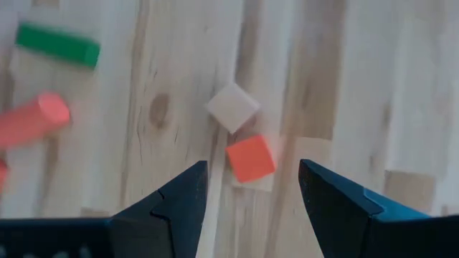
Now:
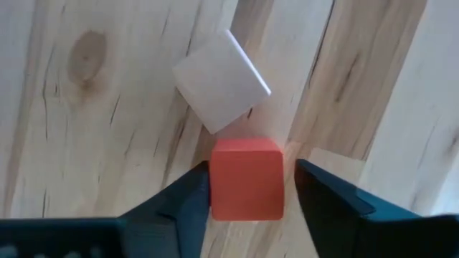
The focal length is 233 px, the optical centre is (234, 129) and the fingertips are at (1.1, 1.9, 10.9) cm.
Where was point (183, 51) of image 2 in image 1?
[210, 93]
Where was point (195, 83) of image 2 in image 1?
[220, 108]
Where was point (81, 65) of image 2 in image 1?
[156, 114]
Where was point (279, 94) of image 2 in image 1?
[269, 108]
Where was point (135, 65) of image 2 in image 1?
[185, 107]
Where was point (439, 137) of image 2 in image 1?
[377, 112]
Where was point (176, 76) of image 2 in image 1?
[208, 108]
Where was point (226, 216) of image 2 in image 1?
[245, 178]
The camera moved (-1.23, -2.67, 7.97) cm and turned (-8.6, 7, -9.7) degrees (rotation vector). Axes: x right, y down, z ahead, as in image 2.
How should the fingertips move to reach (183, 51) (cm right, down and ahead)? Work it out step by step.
Same point in image 1: (210, 93)
Lens distortion: small
With the camera's turn undone = (210, 93) rotated by (8.6, -7, 9.7) degrees = (189, 49)
Parallax in x = 189 - 183 = 6 px, too small to triangulate
Depth by eye ≈ 11.7 cm
Right of the camera = (x - centre x) × depth / focal length = (183 - 234) × 11.7 / 233 = -2.6 cm
Down from the camera = (y - centre y) × depth / focal length = (51 - 129) × 11.7 / 233 = -3.9 cm
From the fingertips = (right, down, depth) - fingertips = (-2.6, -3.9, 11.7) - (1.1, 1.9, 10.9) = (-3.7, -5.8, 0.8) cm
Between the fingers? no
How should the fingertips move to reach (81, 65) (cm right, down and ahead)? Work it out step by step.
Same point in image 1: (156, 114)
Lens distortion: small
With the camera's turn undone = (156, 114) rotated by (8.6, -7, 9.7) degrees = (127, 60)
Parallax in x = 127 - 81 = 46 px
Pixels from centre = 127 - 234 = -107 px
Depth = (focal length × move right - pixels from centre × move ahead) / parallax = (233 × (-1.23) - (-107) × 7.97) / 46 = (-286.59 - (-852.79)) / 46 = 566.2 / 46 = 12.3 cm
Right of the camera = (x - centre x) × depth / focal length = (81 - 234) × 12.3 / 233 = -8.1 cm
Down from the camera = (y - centre y) × depth / focal length = (65 - 129) × 12.3 / 233 = -3.4 cm
From the fingertips = (right, down, depth) - fingertips = (-8.1, -3.4, 12.3) - (1.1, 1.9, 10.9) = (-9.2, -5.3, 1.4) cm
Between the fingers? no
